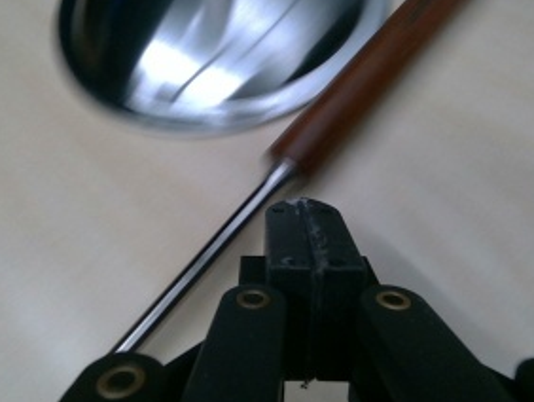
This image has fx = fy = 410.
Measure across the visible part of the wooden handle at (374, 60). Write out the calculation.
Physical size ≈ 1.7 cm
Edges: (362, 49), (395, 80)
Apparent size = sqrt((395 - 362)^2 + (80 - 49)^2) = 45 px
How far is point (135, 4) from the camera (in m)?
0.182
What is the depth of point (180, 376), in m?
0.060
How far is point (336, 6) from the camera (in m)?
0.169
